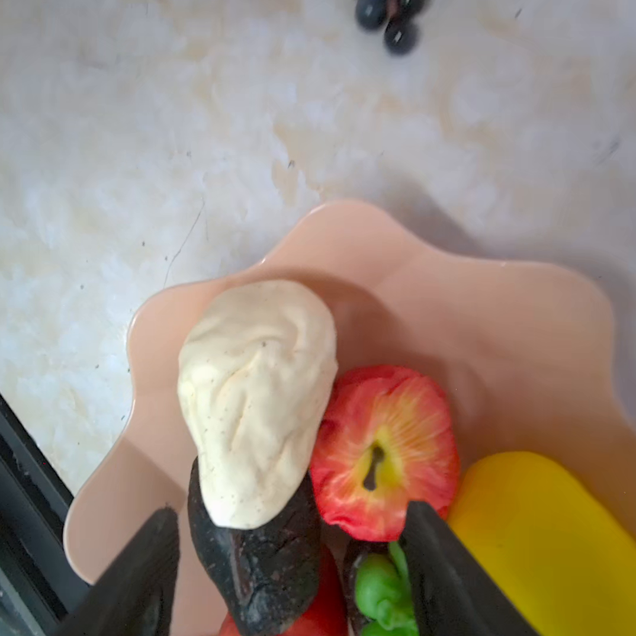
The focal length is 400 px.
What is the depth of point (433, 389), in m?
0.161
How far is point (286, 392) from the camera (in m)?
0.138
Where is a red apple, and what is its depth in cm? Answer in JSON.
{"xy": [384, 447], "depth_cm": 15.3}
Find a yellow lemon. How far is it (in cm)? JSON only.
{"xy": [555, 552], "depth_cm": 12.8}
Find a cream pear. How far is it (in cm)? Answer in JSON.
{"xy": [260, 398], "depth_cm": 13.6}
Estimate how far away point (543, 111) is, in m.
0.220
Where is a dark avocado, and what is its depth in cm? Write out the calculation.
Pixel: (260, 558)
Opposite edges: (195, 548), (321, 556)
Apparent size = sqrt((321 - 195)^2 + (556 - 548)^2) = 126 px
Physical size: about 5.0 cm
Depth = focal length * physical size / apparent size = 400 * 5.0 / 126 = 15.9 cm
